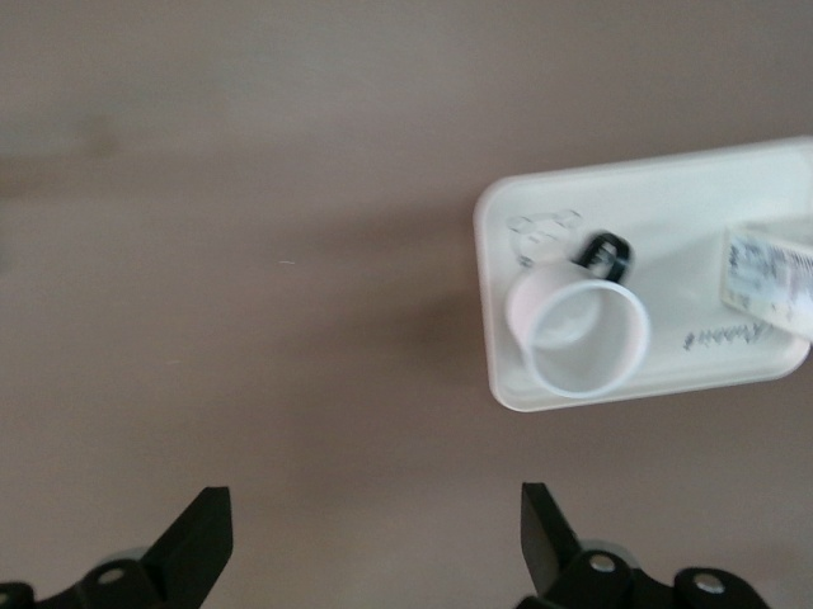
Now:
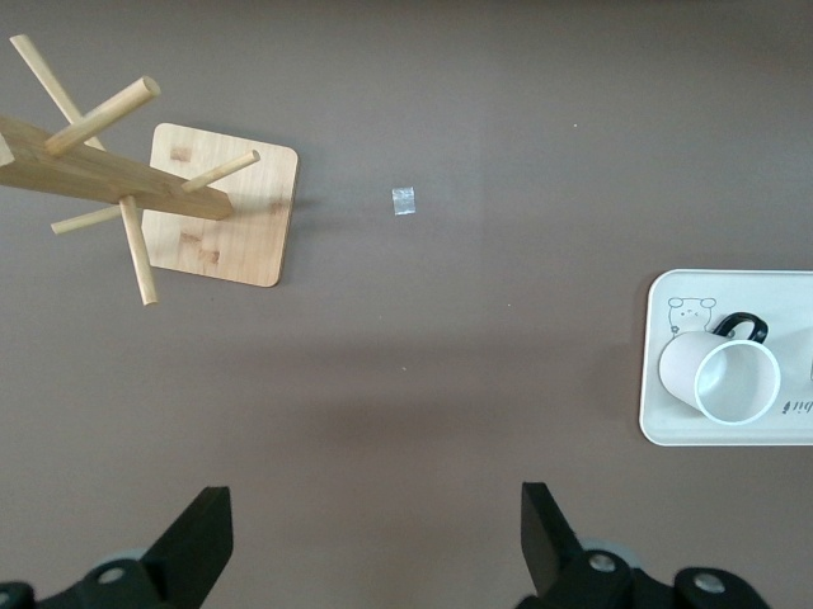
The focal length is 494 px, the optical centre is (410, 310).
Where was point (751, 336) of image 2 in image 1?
[611, 269]
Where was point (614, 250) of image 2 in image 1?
[419, 164]
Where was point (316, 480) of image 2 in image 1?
[110, 501]
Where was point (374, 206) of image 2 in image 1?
[62, 153]
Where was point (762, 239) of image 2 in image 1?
[638, 113]
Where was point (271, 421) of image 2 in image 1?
[30, 446]
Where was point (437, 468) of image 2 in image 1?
[250, 471]
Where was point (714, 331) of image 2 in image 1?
[578, 260]
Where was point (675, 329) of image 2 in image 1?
[524, 261]
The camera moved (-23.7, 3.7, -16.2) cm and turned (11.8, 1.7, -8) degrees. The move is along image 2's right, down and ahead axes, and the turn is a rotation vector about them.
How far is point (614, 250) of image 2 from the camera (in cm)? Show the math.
Same point in image 1: (419, 164)
Lens distortion: small
Without the rotation = (419, 164) rotated by (-11.8, -1.7, 8) degrees = (417, 271)
Disparity in x = 417 - 614 = -197 px
Pixels from centre = 417 - 410 = 7 px
Depth = (focal length * move right - pixels from centre * move ahead) / disparity = (494 * (-23.7) - 7 * (-16.2)) / (-197) = (-11707.8 - (-113.4)) / (-197) = -11594.4 / (-197) = 58.9 cm
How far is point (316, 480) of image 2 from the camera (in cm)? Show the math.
Same point in image 1: (110, 501)
Lens distortion: small
Without the rotation = (110, 501) rotated by (-11.8, -1.7, 8) degrees = (23, 582)
Disparity in x = 23 - 316 = -293 px
Pixels from centre = 23 - 410 = -387 px
Depth = (focal length * move right - pixels from centre * move ahead) / disparity = (494 * (-23.7) - (-387) * (-16.2)) / (-293) = (-11707.8 - 6269.4) / (-293) = -17977.2 / (-293) = 61.4 cm
